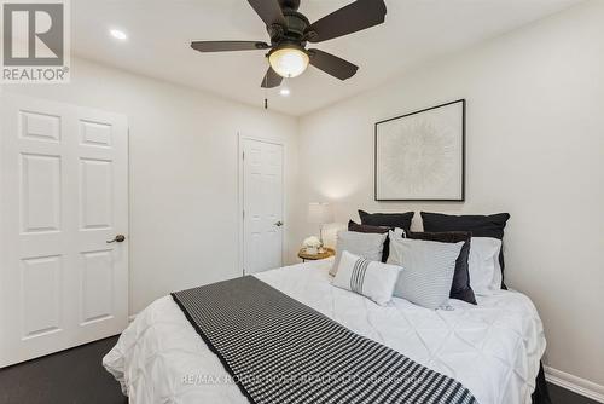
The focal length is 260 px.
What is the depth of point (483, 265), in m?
1.803
